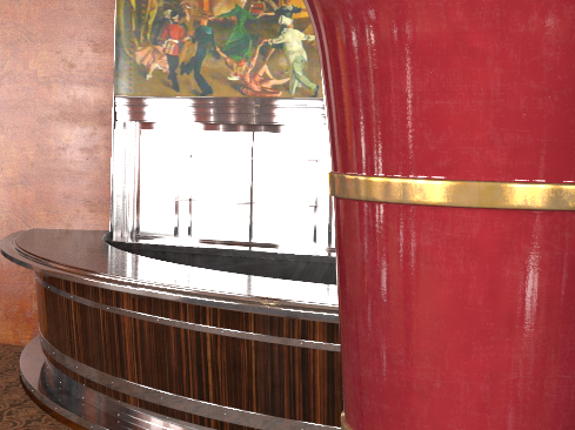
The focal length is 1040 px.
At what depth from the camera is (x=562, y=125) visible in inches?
32.3

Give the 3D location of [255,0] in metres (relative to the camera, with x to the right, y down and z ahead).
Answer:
(-0.26, -1.77, 8.56)

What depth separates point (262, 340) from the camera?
564cm

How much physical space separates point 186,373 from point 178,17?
384 centimetres

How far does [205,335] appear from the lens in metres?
5.85

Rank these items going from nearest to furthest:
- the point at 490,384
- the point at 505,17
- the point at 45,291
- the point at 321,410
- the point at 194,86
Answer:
1. the point at 505,17
2. the point at 490,384
3. the point at 321,410
4. the point at 45,291
5. the point at 194,86

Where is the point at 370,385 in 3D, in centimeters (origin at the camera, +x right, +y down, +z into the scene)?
(7, 15, 91)

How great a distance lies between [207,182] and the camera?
9008 millimetres

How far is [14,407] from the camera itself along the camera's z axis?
7047 mm

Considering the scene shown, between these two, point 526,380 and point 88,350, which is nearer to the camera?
point 526,380

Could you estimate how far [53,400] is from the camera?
6891mm

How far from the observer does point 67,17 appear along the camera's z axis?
8.89m

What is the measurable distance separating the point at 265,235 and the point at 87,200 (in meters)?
1.59

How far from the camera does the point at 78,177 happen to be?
899 centimetres

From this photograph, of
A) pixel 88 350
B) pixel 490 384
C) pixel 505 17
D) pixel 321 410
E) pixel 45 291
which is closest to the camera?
pixel 505 17

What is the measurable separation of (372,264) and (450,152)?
0.12m

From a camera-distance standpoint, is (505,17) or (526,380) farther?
(526,380)

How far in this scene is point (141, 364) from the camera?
245 inches

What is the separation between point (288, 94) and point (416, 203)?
7745 mm

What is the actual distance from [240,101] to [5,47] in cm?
220

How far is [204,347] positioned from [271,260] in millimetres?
2583

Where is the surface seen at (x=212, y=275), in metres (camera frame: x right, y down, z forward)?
(-0.45, 0.36, 6.25)

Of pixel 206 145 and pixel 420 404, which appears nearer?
pixel 420 404
